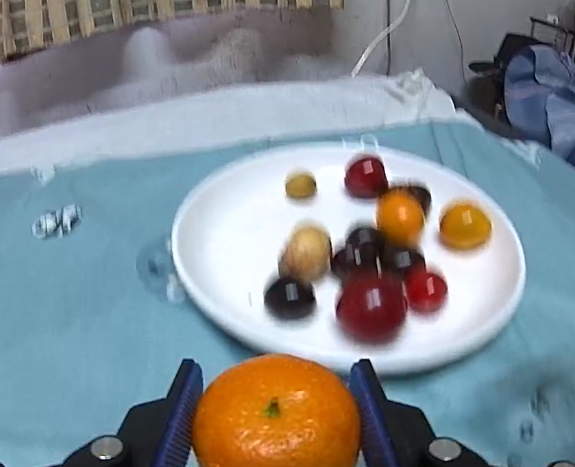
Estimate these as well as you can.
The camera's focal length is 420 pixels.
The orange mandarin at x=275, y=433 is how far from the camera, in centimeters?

approximately 8.8 cm

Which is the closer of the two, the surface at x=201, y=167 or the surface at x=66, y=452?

the surface at x=66, y=452

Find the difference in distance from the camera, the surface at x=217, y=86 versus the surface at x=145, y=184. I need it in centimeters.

approximately 67.6 cm

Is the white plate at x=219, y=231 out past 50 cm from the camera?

no

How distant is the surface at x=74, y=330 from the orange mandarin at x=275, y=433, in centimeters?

approximately 22.0 cm

